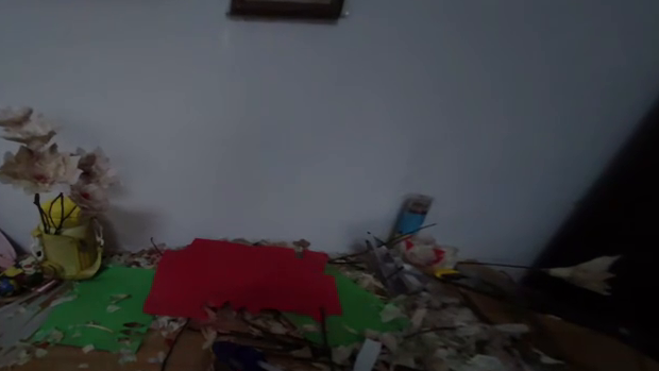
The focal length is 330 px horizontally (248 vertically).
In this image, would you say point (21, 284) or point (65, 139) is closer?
point (21, 284)

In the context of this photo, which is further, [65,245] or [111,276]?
[111,276]

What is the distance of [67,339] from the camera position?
318mm

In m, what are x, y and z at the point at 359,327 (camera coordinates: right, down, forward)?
(0.043, 0.267, 0.491)

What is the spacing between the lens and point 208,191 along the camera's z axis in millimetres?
626

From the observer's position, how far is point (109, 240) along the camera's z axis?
1.766 ft

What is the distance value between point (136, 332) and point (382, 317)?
36.2 cm

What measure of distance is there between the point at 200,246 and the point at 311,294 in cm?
21.4

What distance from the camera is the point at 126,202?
1.816 feet

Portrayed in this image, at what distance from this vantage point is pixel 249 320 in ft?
1.505

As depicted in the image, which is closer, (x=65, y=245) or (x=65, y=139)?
(x=65, y=245)

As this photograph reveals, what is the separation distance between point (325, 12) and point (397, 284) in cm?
58.6

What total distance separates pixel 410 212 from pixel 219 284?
407 millimetres

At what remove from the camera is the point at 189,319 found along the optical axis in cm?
41.9

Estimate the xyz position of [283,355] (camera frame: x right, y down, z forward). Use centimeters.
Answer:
(-5.1, 29.4, 41.1)

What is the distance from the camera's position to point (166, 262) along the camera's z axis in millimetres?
496

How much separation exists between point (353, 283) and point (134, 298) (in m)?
0.376

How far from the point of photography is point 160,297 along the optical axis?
43.3cm

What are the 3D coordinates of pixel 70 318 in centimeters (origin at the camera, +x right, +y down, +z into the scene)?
(-34.8, 24.9, 35.1)

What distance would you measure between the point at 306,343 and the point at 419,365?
0.134 meters

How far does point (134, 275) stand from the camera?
0.485 m
